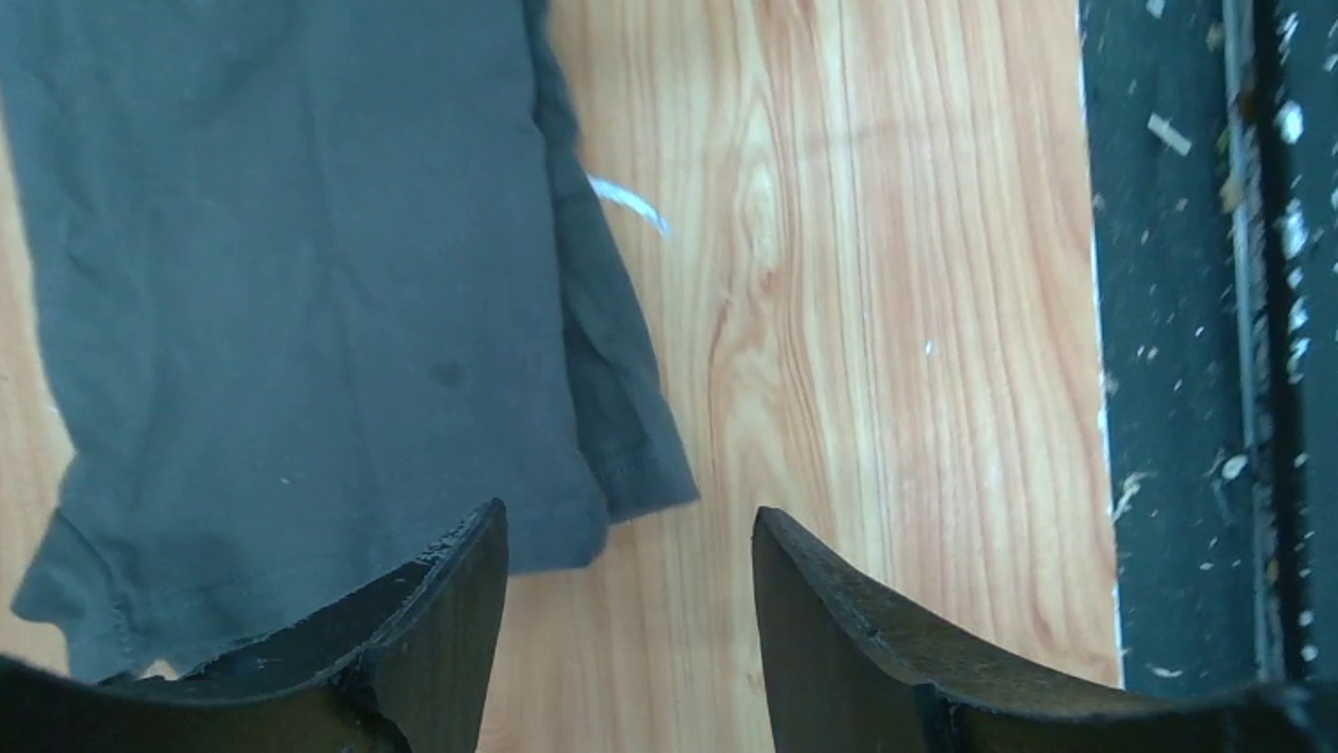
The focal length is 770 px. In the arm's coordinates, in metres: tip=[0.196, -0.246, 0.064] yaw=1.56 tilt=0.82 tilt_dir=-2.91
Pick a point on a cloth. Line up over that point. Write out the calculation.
Cloth: at (348, 354)
Spot straight below the gripper: (677, 482)
Gap right in the picture ≈ -0.085 m
Gap up in the picture ≈ 0.031 m
Picture right, in the arm's axes = (cos(yaw), sin(yaw)) = (cos(1.56), sin(1.56)) = (0.011, 1.000)
Picture up, in the arm's axes = (-sin(yaw), cos(yaw)) = (-1.000, 0.011)
Move = gap right × picture right + gap up × picture up = -0.085 × (0.011, 1.000) + 0.031 × (-1.000, 0.011) = (-0.032, -0.085) m
Goal = tip + move = (0.196, -0.246) + (-0.032, -0.085) = (0.164, -0.331) m
Length of the move = √((-0.032)² + (-0.085)²) = 0.091 m
Lined up already (within 0.02 m)? 0.091 ≥ 0.02, so no
